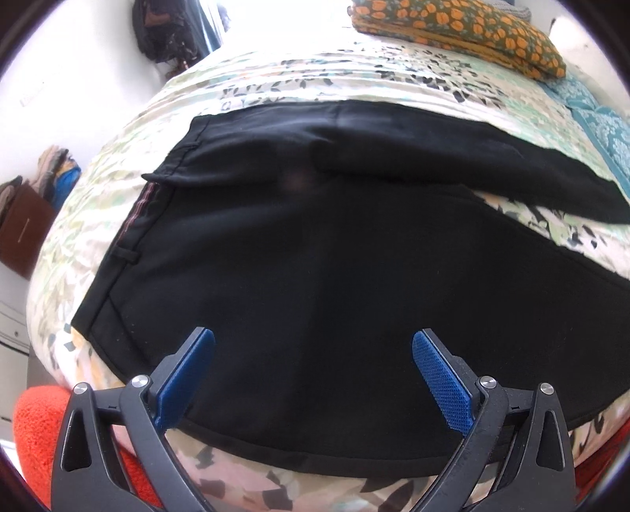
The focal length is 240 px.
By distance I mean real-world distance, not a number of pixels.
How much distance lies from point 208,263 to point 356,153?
142 mm

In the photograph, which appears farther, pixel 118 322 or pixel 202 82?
pixel 202 82

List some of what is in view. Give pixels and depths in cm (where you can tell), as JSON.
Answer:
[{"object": "floral bedspread", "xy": [354, 79], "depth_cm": 33.7}, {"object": "red-orange cloth", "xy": [35, 429]}, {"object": "brown box", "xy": [21, 232]}]

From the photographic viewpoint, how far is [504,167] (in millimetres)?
180

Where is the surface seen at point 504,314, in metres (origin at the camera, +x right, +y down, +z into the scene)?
(0.133, 0.036, 0.128)

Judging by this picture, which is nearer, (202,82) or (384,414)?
(384,414)

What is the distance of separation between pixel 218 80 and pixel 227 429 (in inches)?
24.79

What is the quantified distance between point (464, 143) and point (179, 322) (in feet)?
1.033

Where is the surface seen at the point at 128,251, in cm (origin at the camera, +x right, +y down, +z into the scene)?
(-17.3, -1.0, 18.1)

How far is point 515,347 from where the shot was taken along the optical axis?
0.118 metres

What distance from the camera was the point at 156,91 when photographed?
55.93 inches

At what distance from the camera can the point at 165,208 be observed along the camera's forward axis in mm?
208

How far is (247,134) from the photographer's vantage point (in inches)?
8.17

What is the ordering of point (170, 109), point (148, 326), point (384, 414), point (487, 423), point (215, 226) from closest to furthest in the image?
point (487, 423) < point (384, 414) < point (148, 326) < point (215, 226) < point (170, 109)

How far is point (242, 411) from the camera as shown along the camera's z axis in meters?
0.116

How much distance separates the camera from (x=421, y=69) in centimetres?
38.7

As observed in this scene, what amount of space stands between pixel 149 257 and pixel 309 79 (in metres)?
0.384

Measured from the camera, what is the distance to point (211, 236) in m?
0.176
